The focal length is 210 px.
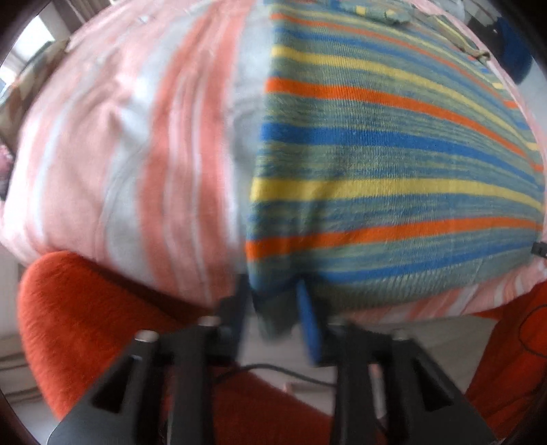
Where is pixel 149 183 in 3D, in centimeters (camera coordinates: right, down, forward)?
(-6.7, -2.3, 9.9)

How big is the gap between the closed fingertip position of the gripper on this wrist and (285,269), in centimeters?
3.6

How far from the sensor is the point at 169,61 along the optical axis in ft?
0.308

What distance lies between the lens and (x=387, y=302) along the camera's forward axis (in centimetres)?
9.7

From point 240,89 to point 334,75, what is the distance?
0.052m

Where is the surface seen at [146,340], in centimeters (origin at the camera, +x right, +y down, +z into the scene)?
(-4.8, 4.3, 6.2)

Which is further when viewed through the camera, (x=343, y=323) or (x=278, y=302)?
(x=278, y=302)

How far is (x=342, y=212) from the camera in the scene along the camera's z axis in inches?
3.81

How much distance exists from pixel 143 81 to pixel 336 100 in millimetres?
122

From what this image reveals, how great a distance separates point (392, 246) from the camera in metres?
0.097

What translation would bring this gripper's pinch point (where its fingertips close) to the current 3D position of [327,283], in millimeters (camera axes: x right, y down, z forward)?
(28, -7, -32)

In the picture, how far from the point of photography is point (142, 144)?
9.7cm

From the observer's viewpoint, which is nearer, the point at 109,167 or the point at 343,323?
the point at 343,323

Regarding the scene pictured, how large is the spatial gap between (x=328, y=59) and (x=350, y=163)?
0.067 metres

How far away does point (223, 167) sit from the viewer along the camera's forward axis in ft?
0.320

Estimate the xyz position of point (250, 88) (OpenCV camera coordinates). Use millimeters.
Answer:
(-11, -73, 93)

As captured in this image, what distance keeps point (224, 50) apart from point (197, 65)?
0.063 ft

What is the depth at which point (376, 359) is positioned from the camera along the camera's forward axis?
0.062 metres

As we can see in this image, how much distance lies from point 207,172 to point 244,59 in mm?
71

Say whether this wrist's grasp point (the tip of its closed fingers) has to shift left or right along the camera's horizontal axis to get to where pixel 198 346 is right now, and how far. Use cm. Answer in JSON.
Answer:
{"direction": "left", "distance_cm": 2.5}

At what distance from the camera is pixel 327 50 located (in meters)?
0.090

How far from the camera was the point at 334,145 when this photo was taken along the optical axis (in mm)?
94

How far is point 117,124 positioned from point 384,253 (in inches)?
6.88
